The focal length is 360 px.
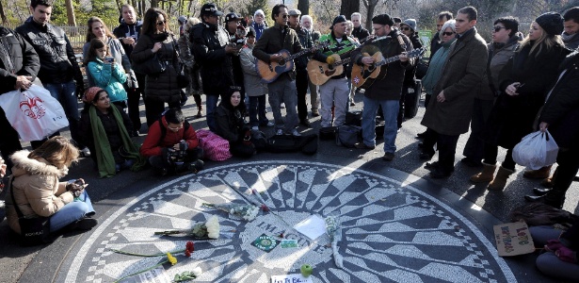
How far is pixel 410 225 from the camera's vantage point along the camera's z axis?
3.94 metres

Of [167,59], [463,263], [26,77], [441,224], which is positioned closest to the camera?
[463,263]

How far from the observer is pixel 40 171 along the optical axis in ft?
10.8

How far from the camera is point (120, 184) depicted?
4879 millimetres

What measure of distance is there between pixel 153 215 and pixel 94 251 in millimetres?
753

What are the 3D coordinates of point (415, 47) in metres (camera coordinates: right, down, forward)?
(2.54, -1.89, 7.16)

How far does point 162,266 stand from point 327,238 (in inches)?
64.5

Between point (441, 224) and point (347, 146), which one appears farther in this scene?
point (347, 146)

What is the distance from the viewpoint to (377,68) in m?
5.32

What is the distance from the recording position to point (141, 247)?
352 centimetres

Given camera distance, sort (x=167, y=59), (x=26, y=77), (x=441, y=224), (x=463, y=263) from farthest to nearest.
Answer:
1. (x=167, y=59)
2. (x=26, y=77)
3. (x=441, y=224)
4. (x=463, y=263)

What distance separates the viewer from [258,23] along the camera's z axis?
9.45 meters

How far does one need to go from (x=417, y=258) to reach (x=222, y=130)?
3.52 m

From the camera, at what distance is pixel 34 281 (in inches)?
121

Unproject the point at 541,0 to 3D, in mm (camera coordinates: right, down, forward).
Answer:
(21057, -11746, 29641)

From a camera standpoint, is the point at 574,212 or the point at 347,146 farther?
the point at 347,146

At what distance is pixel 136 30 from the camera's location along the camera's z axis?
22.3 ft

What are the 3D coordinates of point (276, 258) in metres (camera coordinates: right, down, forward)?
(-0.13, 1.11, 3.40)

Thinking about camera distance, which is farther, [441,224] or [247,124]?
[247,124]

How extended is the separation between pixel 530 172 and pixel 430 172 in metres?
1.39

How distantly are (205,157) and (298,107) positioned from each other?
8.31 feet

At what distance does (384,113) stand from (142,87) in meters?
4.36

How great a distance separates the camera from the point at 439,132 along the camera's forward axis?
480 centimetres
